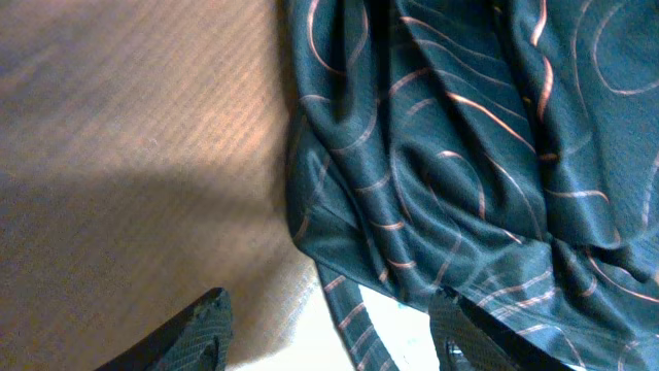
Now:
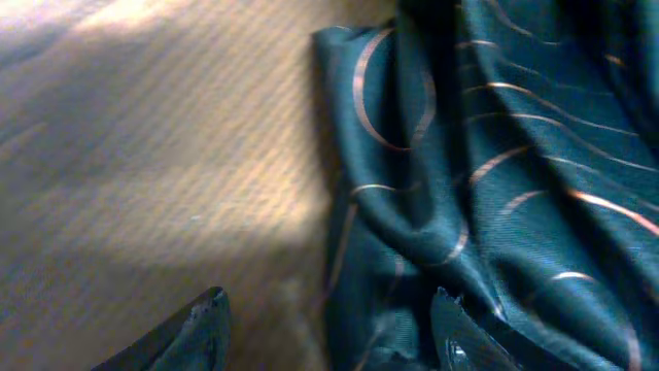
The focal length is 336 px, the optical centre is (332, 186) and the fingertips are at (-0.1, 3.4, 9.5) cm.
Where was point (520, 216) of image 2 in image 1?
[419, 116]
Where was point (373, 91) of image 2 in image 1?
[322, 27]
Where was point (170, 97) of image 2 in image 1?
[160, 27]
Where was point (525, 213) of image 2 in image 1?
[422, 114]
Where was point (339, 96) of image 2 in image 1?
[295, 30]
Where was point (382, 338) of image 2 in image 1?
[317, 198]
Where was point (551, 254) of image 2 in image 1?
[436, 140]
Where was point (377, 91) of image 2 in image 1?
[325, 27]
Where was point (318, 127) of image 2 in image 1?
[281, 57]
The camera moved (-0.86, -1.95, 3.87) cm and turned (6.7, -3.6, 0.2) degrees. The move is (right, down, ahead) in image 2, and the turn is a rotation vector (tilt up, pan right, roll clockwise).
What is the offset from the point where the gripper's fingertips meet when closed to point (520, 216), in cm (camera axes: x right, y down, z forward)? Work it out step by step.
In image 1: (419, 116)
Lens distortion: small
Corrected for the turn = (419, 116) rotated by (-6.7, 3.6, -0.2) degrees = (440, 155)
Shift in x = 440 - 520 = -80 px
Pixels from centre = 440 - 332 = 108 px
Depth = (focal length × move right - pixels from centre × move ahead) / shift = (336 × (-0.86) - 108 × 3.87) / (-80) = (-288.96 - 417.96) / (-80) = -706.92 / (-80) = 8.8 cm
Right of the camera = (x - centre x) × depth / focal length = (520 - 332) × 8.8 / 336 = 4.9 cm
Down from the camera = (y - centre y) × depth / focal length = (216 - 186) × 8.8 / 336 = 0.8 cm
Offset = (right, down, depth) - fingertips = (4.9, 0.8, 8.8) - (-0.1, 3.4, 9.5) = (5.0, -2.6, -0.7) cm
Between the fingers? no
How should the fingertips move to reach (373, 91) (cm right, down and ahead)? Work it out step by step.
In image 1: (322, 27)
Lens distortion: small
Corrected for the turn = (322, 27) rotated by (-6.7, 3.6, -0.2) degrees = (343, 73)
Shift in x = 343 - 373 = -30 px
Pixels from centre = 343 - 332 = 11 px
Depth = (focal length × move right - pixels from centre × move ahead) / shift = (336 × (-0.86) - 11 × 3.87) / (-30) = (-288.96 - 42.57) / (-30) = -331.53 / (-30) = 11.1 cm
Right of the camera = (x - centre x) × depth / focal length = (373 - 332) × 11.1 / 336 = 1.4 cm
Down from the camera = (y - centre y) × depth / focal length = (91 - 186) × 11.1 / 336 = -3.1 cm
Offset = (right, down, depth) - fingertips = (1.4, -3.1, 11.1) - (-0.1, 3.4, 9.5) = (1.5, -6.5, 1.6) cm
Between the fingers? no
